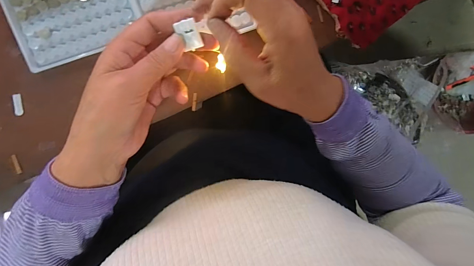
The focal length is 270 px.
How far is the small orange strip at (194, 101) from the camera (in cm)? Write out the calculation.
Edges: (195, 92), (193, 111)
Physical size: about 2.3 cm
Size in the image = sqrt((195 - 193)^2 + (111 - 92)^2) = 19 px
Distance from the camera = focal length * physical size / size in the image = 270 * 2.3 / 19 = 32.7 cm
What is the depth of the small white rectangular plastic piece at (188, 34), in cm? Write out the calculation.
Edges: (182, 20), (195, 50)
Physical size: about 3.0 cm
Size in the image = sqrt((195 - 182)^2 + (50 - 20)^2) = 33 px
Distance from the camera = focal length * physical size / size in the image = 270 * 3.0 / 33 = 24.5 cm
